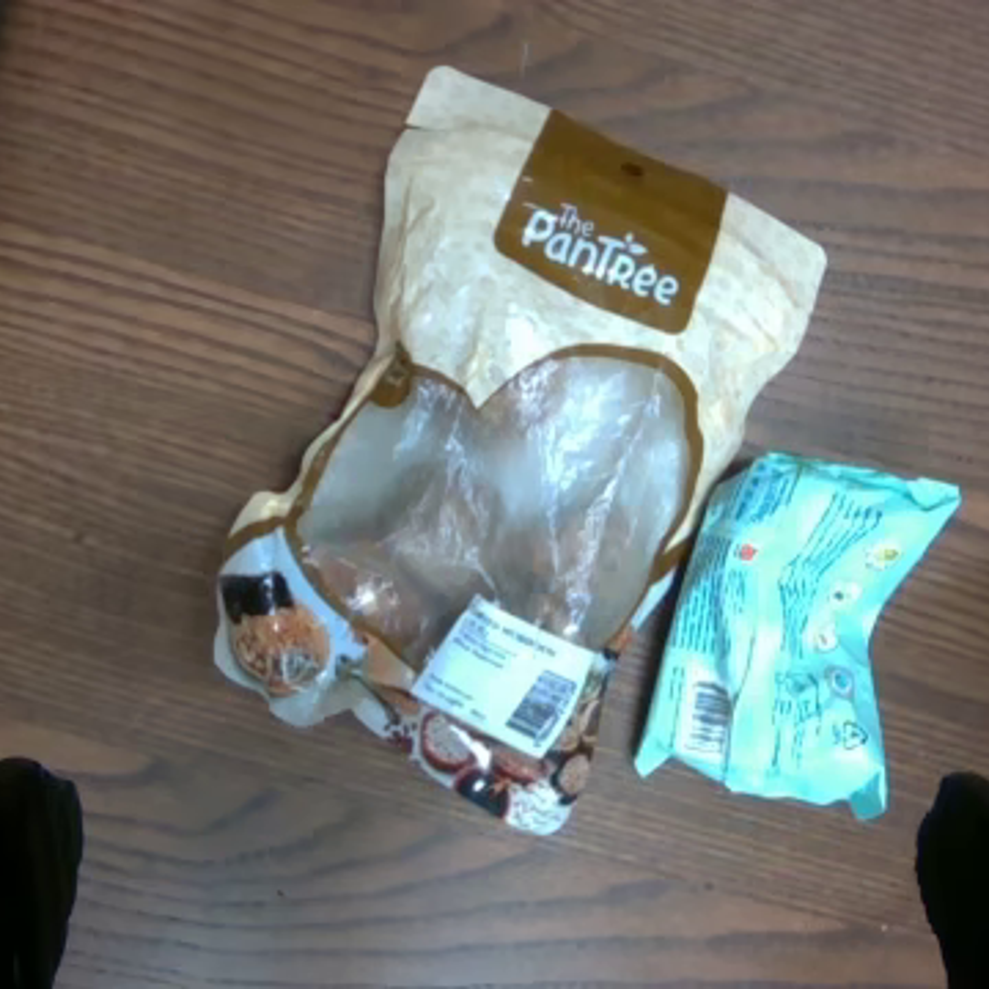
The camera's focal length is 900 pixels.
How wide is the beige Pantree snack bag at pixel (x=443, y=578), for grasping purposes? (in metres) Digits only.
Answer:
0.120
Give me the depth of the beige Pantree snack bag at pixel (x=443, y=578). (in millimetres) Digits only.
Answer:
276
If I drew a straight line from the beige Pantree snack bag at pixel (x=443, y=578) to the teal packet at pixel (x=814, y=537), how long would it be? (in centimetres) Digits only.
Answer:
12.0
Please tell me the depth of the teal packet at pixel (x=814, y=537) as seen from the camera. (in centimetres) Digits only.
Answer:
28.7
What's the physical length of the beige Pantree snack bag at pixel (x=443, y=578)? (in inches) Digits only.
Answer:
8.3
